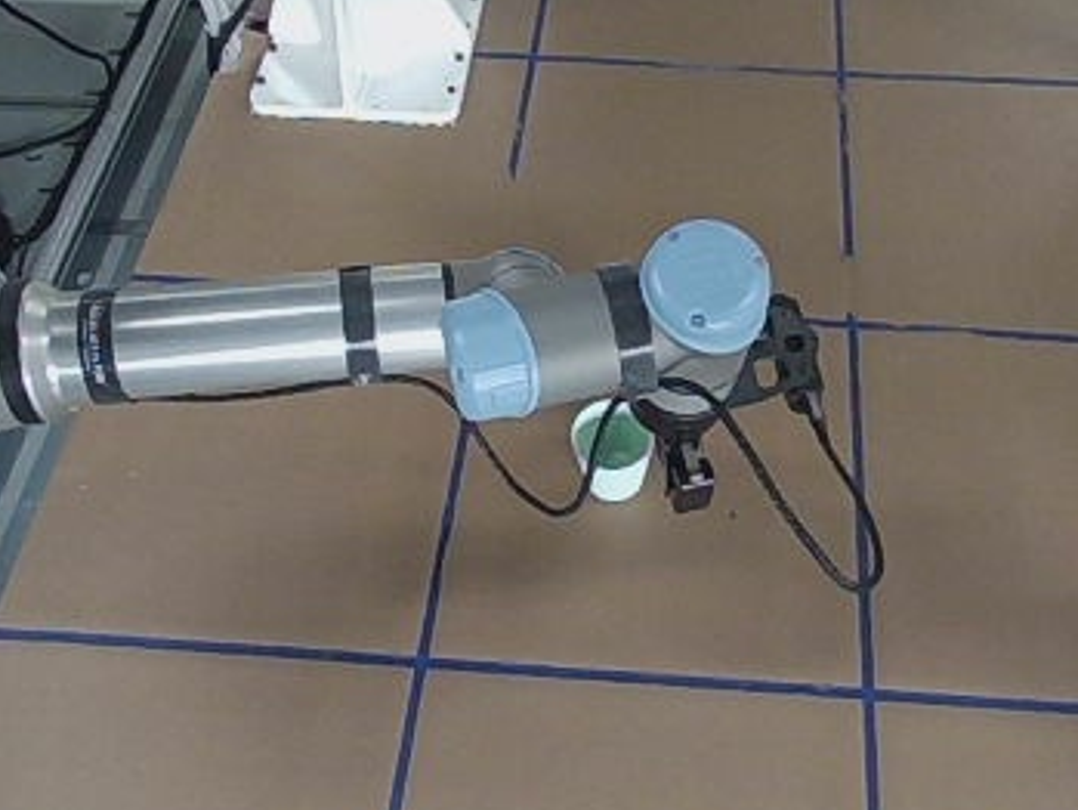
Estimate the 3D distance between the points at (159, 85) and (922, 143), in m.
1.879
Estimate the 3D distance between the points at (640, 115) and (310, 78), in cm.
41.9
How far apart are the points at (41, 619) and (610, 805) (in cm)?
54.8
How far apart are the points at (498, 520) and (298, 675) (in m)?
0.226
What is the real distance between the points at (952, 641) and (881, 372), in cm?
29.4
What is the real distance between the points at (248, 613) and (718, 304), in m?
0.632
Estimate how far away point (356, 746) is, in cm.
98.2
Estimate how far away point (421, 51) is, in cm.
144.0
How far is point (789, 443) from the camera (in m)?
1.157
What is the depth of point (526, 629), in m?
1.039
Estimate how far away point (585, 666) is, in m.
1.019
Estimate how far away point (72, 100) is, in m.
2.461
